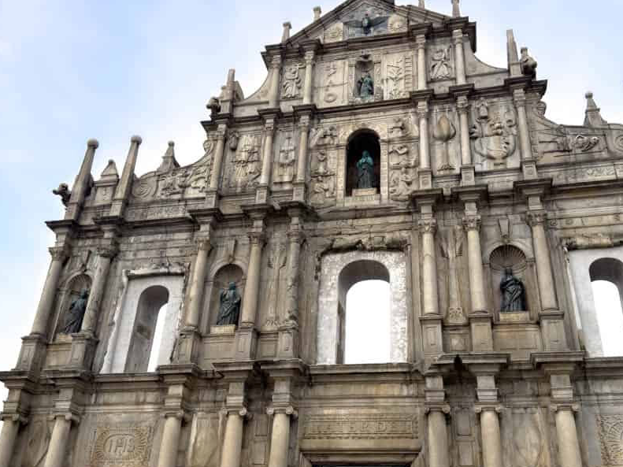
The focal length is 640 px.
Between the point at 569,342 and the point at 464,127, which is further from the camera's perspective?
the point at 464,127

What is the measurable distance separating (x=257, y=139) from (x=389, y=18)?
545 centimetres

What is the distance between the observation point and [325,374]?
12.8m

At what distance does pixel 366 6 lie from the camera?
1894cm

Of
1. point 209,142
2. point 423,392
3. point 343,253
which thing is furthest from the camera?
point 209,142

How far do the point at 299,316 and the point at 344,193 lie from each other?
11.4 ft

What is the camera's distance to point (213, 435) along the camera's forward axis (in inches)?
504

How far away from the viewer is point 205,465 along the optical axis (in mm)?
12546

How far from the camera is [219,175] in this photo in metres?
16.4

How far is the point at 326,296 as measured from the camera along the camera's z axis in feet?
46.6

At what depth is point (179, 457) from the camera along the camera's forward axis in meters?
12.7

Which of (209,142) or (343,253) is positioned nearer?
(343,253)

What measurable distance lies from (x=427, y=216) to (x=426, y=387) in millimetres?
3917

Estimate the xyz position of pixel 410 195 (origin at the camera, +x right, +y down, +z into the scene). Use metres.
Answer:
(2.24, -0.86, 14.34)

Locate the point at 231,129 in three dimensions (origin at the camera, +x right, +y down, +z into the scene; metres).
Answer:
(-2.20, -2.85, 17.40)

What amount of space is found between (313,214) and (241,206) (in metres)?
1.73

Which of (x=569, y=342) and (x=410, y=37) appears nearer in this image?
(x=569, y=342)

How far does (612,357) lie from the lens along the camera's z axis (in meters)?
11.6

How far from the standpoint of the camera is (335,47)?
18.1 meters

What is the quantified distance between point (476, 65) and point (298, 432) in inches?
411

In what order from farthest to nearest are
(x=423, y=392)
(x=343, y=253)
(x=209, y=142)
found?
1. (x=209, y=142)
2. (x=343, y=253)
3. (x=423, y=392)

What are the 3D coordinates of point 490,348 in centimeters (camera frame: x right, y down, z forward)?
(344, 221, 1224)

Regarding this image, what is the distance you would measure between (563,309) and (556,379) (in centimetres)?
167
